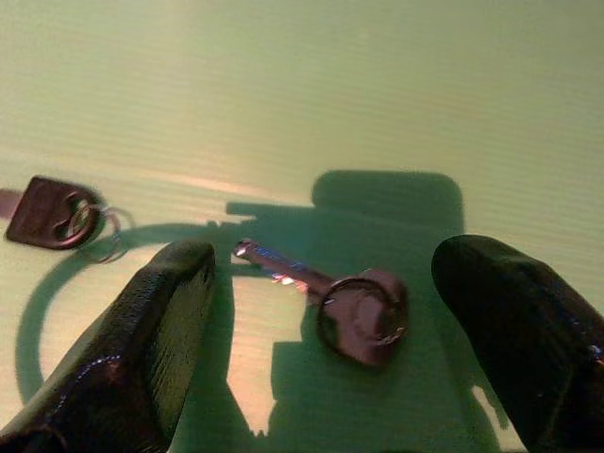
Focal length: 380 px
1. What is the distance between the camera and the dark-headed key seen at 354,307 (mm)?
104
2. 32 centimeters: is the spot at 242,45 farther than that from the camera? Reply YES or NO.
NO.
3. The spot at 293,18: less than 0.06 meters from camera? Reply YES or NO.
NO.
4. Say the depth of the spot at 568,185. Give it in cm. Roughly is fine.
13
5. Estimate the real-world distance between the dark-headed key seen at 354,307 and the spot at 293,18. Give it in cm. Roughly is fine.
10
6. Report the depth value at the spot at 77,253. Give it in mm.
108
